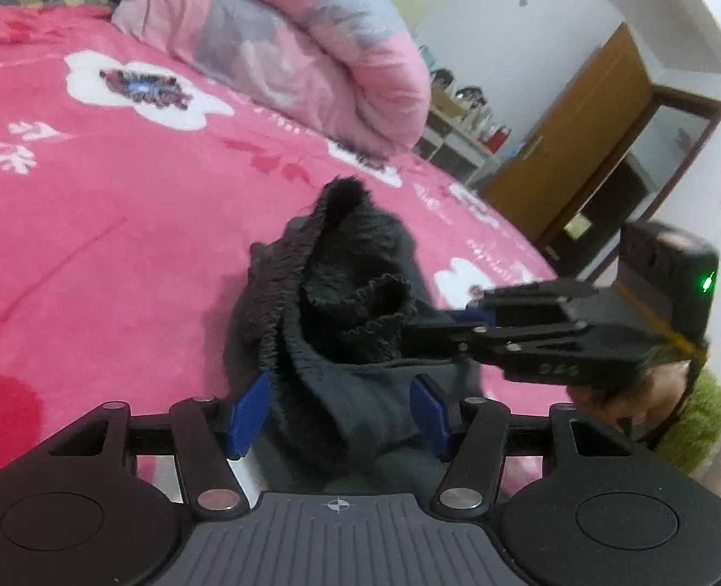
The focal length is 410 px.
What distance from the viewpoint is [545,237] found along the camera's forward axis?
9.323 ft

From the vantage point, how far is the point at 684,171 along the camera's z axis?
1.716 meters

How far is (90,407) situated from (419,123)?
29.87 inches

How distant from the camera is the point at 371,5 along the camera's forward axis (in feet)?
2.007

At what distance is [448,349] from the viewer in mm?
211

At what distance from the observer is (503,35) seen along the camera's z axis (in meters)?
2.099

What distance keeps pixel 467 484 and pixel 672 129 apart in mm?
3687

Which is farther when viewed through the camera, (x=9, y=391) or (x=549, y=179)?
(x=549, y=179)

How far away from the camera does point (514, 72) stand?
2.218 m

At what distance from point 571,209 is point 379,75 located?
257.0 cm

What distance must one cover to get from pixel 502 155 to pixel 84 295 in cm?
247.4

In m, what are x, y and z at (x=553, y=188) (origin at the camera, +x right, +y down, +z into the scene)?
(1.311, -0.697, 2.511)

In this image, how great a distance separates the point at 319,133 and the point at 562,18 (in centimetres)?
244.7

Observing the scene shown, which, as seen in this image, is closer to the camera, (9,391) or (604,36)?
(9,391)

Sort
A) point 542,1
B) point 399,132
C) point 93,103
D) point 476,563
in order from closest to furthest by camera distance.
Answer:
point 476,563
point 93,103
point 399,132
point 542,1

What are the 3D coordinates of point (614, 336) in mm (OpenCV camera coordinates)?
(138, 24, 192)

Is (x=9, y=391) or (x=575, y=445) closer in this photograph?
(x=575, y=445)

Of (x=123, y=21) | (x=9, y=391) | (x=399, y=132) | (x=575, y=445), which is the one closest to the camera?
(x=575, y=445)

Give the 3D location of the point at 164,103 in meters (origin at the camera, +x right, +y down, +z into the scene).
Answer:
(-0.238, -0.232, 0.424)

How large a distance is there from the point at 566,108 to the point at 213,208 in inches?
98.18

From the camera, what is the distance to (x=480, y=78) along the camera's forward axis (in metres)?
2.238

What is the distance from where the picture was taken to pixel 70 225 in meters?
0.198

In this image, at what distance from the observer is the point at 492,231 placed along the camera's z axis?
1075 millimetres
